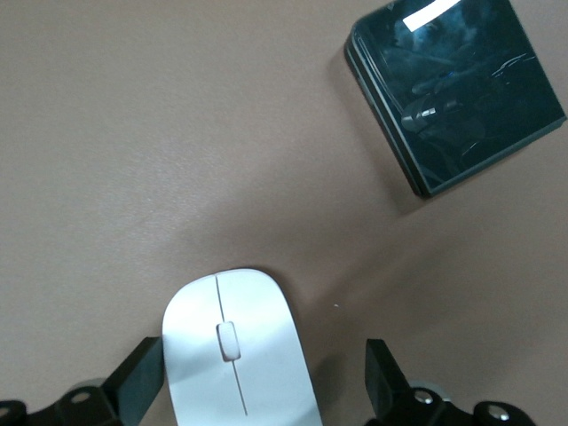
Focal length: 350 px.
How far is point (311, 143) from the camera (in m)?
0.17
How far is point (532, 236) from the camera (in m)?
0.17
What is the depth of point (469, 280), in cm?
17.1
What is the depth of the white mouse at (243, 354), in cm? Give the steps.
Actual span ≈ 5.8 cm
Opposite edges: (167, 374), (299, 341)
Apparent span = sqrt((299 - 167)^2 + (374 - 341)^2) = 136 px
Depth = focal length * actual span / apparent span = 350 * 5.8 / 136 = 14.9 cm
